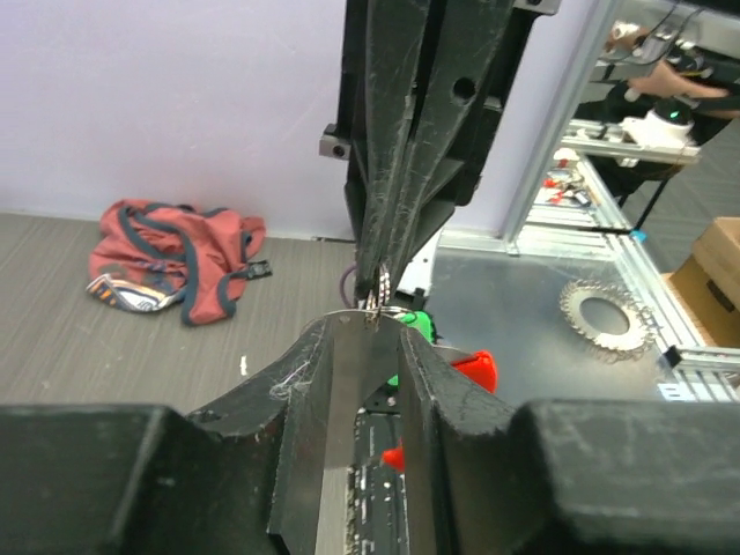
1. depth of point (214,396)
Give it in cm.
about 59.4 cm
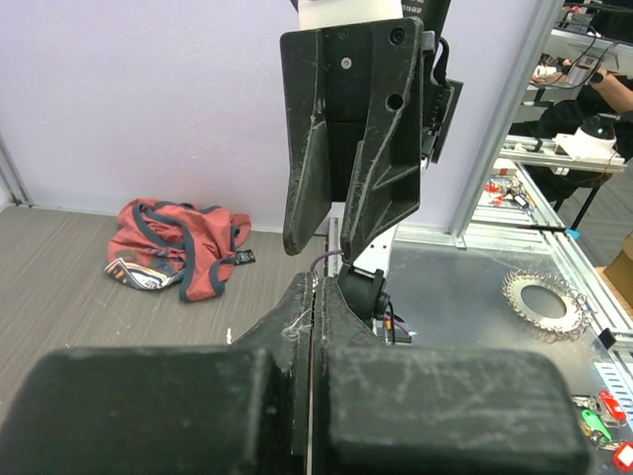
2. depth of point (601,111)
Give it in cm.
about 123.6 cm
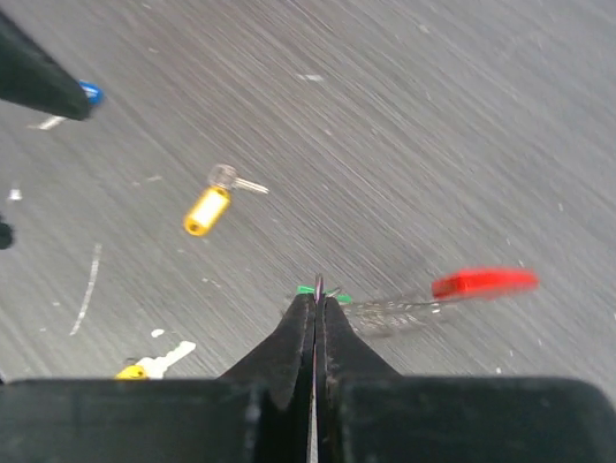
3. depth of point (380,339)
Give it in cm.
about 35.9 cm
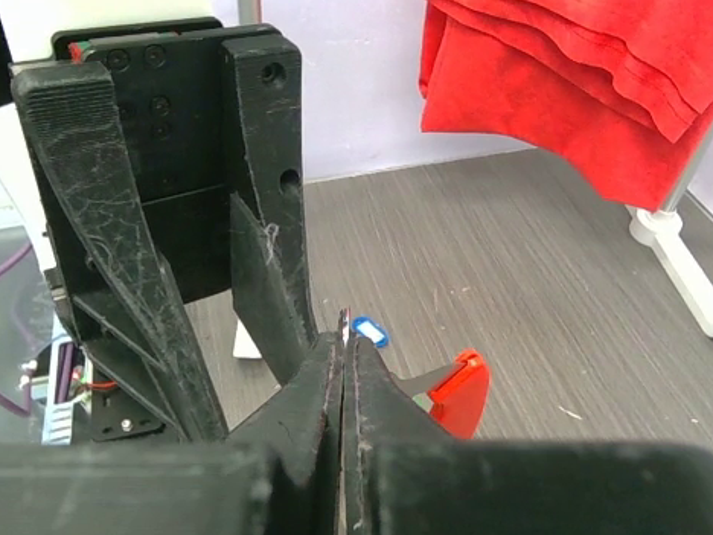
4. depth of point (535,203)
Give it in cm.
about 82.4 cm
